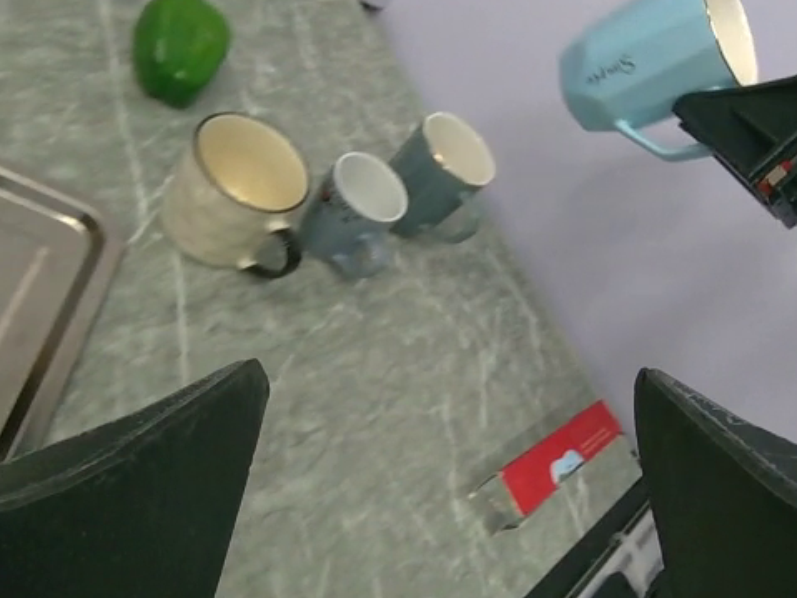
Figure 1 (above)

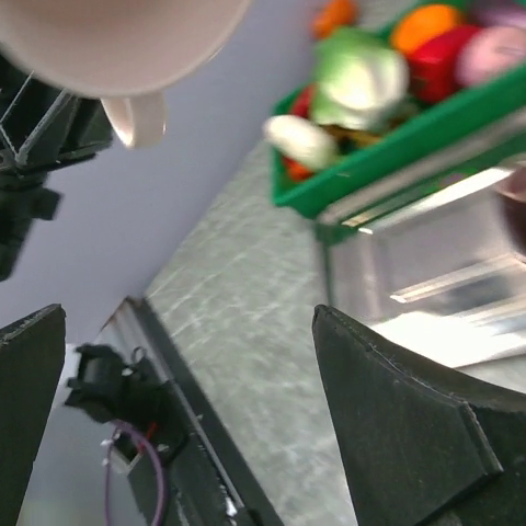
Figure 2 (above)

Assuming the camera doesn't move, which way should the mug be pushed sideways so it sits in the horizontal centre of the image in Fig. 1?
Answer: Left.
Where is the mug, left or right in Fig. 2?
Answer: Left.
